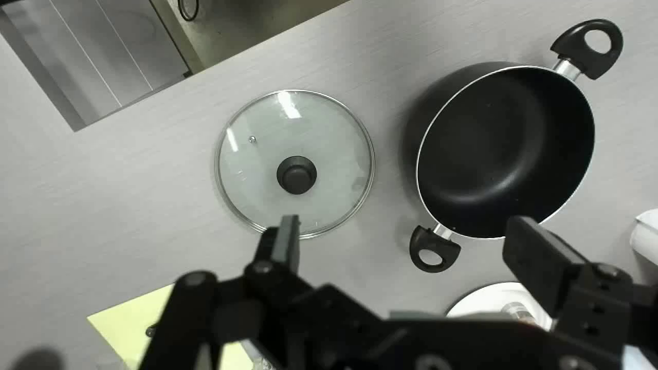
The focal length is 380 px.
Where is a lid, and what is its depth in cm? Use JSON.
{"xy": [337, 167], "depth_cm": 60.3}
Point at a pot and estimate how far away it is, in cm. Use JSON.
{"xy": [503, 148], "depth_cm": 60.7}
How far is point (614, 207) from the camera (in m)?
0.68
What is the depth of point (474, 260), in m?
0.70
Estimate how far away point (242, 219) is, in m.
0.63
